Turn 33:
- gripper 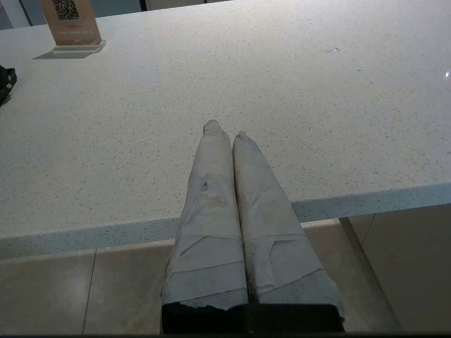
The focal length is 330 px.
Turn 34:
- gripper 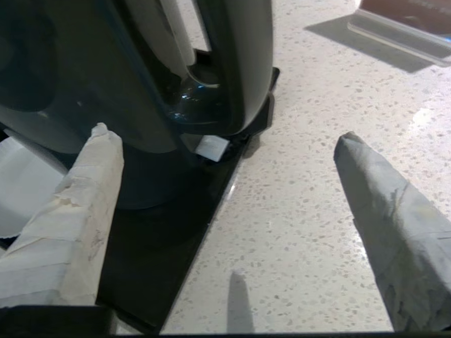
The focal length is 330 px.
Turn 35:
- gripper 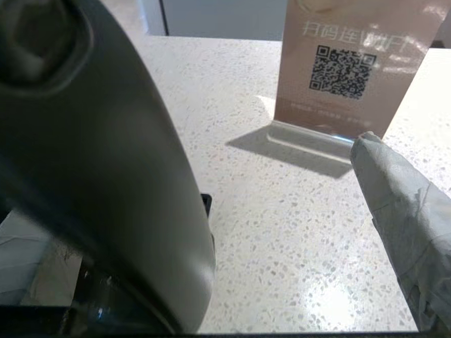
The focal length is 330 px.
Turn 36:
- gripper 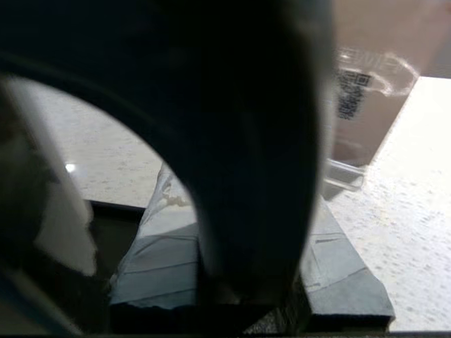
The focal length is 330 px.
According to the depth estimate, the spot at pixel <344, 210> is 26.7 cm from the camera.
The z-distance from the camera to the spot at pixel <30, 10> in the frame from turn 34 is 10.3 cm.
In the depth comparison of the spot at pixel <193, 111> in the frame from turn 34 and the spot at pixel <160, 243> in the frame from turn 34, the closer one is the spot at pixel <193, 111> in the frame from turn 34.
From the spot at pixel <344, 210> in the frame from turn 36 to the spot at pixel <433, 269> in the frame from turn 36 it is 7.0 cm.
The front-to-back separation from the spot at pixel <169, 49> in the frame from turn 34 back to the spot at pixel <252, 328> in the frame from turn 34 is 5.9 cm.
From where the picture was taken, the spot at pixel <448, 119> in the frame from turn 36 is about 34.9 cm away.
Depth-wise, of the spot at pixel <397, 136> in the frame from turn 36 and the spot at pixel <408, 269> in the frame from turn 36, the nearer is the spot at pixel <408, 269> in the frame from turn 36.
